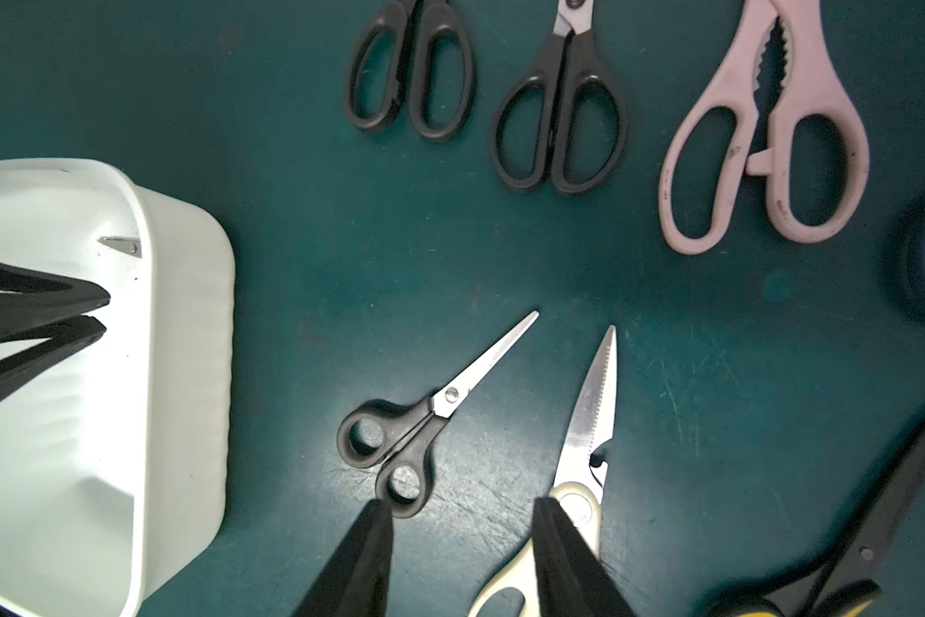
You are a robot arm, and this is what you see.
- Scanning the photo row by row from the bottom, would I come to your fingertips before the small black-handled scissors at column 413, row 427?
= yes
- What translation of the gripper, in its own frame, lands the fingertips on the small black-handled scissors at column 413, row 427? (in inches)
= 0.9 to the left / 2.4 down / 4.1 forward
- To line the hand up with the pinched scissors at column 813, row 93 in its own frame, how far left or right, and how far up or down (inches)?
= 6.0 to the right / 3.8 up
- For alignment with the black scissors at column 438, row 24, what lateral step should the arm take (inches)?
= 0.3 to the left
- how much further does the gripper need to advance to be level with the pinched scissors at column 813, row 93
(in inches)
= 4.8
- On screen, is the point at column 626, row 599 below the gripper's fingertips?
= yes
